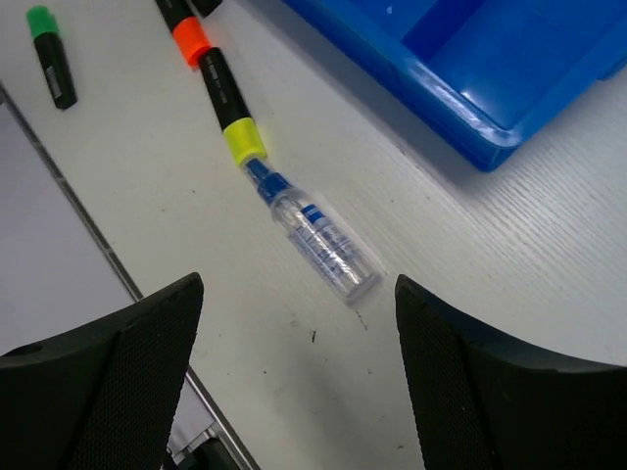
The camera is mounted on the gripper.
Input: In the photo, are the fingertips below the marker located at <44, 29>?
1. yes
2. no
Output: 1
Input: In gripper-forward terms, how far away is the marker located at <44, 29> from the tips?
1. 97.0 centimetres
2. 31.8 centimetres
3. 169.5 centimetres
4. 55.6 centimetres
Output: 2
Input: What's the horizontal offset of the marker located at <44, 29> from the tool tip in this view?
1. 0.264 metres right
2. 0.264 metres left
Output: 2
